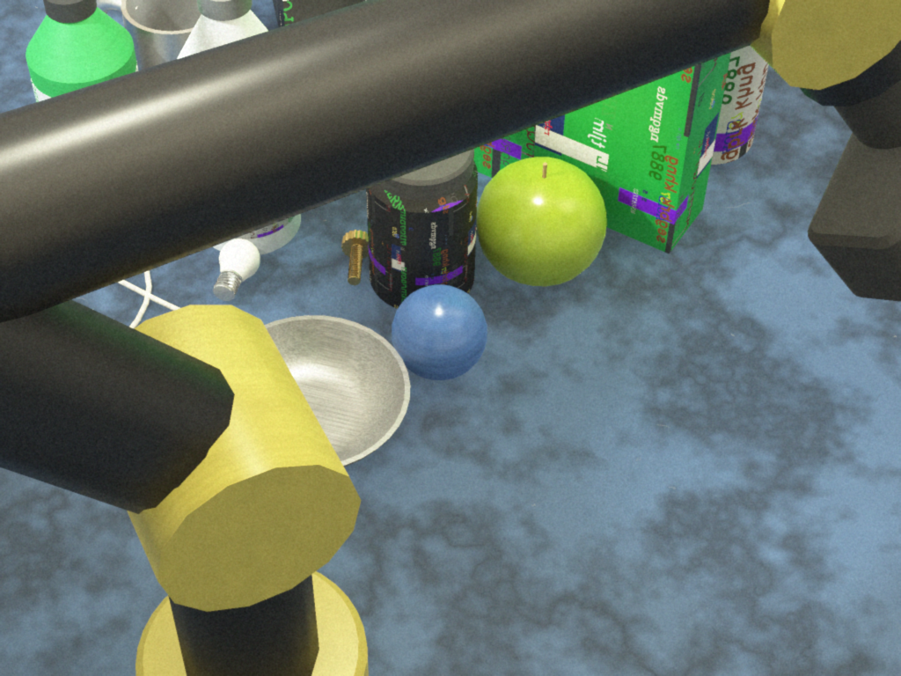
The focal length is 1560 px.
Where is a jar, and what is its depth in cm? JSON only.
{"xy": [423, 229], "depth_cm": 87.8}
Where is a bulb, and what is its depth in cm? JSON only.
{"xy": [235, 268], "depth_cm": 93.5}
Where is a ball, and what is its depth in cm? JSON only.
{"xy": [439, 332], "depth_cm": 86.4}
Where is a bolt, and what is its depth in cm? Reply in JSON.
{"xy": [355, 253], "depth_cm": 95.3}
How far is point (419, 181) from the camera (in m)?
0.86
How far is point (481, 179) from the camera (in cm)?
101.8
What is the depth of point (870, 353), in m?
0.92
